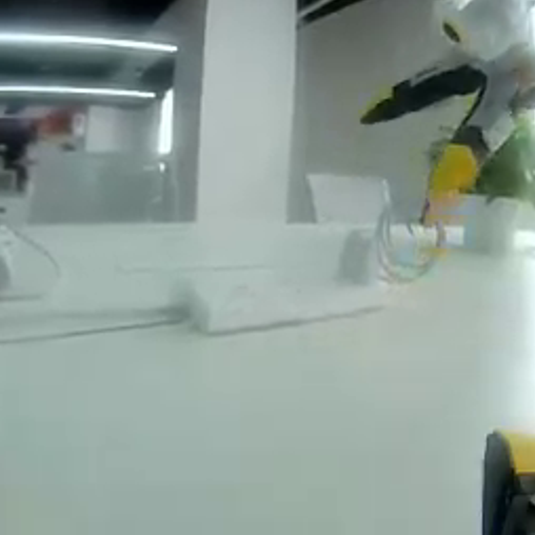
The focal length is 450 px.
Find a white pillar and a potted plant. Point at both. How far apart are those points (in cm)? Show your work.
White pillar: at (232, 15), depth ~ 269.8 cm
Potted plant: at (512, 182), depth ~ 79.7 cm
Gap in the image plane ~ 144.4 cm
Depth gap = 269.8 - 79.7 = 190.1 cm
Straight-line distance = sqrt(gap in the image plane**2 + depth gap**2) = sqrt(144.4**2 + 190.1**2) = 238.7 cm
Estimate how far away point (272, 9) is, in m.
2.79
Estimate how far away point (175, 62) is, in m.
3.15
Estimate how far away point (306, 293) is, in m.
0.39
